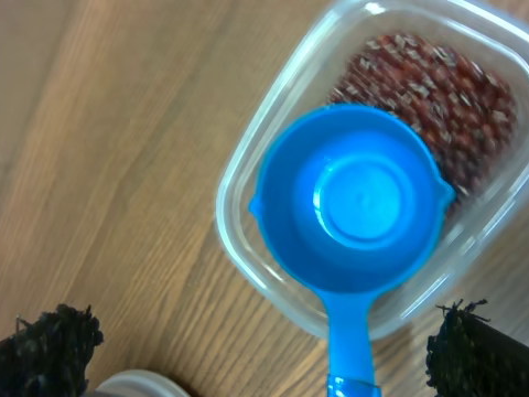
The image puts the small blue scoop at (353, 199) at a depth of 207 millimeters.
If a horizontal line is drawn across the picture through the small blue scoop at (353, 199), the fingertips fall below it.
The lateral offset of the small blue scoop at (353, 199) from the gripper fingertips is 48 millimeters to the right.
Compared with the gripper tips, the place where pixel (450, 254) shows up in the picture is higher.
